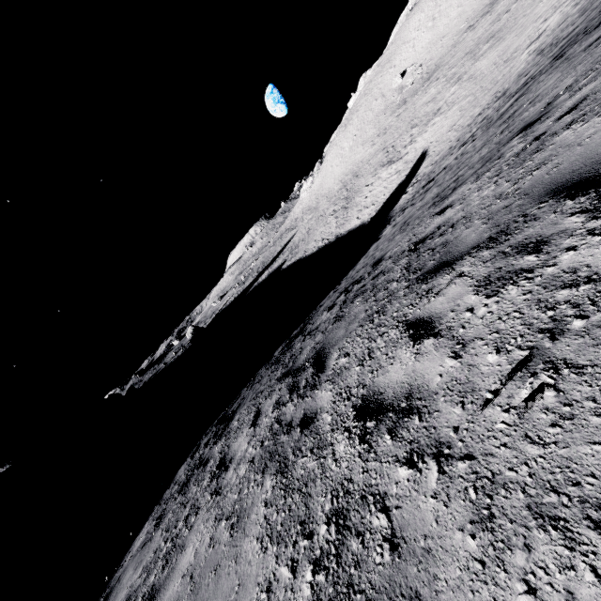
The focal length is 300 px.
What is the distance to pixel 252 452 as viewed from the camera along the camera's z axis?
4.84m

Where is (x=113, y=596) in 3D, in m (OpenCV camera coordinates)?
(-3.26, 5.16, 5.23)

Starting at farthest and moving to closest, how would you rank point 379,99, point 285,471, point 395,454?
point 379,99
point 285,471
point 395,454

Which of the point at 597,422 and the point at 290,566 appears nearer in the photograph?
the point at 597,422

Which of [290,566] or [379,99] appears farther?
[379,99]

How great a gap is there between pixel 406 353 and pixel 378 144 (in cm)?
5509

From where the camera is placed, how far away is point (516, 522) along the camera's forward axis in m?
1.43

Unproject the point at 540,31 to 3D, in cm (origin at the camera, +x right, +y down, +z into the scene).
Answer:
(1453, -1630, 1820)

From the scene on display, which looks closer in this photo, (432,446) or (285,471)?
(432,446)

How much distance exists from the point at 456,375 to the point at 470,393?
0.24 m

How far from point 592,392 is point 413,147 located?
3835cm

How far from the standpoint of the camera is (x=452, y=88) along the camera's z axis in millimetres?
32188

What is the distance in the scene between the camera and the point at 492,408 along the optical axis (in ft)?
6.35

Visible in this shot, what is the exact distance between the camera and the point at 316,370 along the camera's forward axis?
514 cm

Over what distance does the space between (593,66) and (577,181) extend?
4154 mm

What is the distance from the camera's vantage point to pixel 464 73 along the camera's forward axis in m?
31.1

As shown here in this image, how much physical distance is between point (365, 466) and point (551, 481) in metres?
1.41

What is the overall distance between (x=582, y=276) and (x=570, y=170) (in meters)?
1.78

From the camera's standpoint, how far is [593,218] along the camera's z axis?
2.29 m

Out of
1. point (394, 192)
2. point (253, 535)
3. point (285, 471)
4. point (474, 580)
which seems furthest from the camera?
point (394, 192)

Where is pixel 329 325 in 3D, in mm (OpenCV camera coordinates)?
(679, 590, 7129)

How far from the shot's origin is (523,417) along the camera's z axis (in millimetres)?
1734

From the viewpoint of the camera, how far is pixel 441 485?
1.87 meters
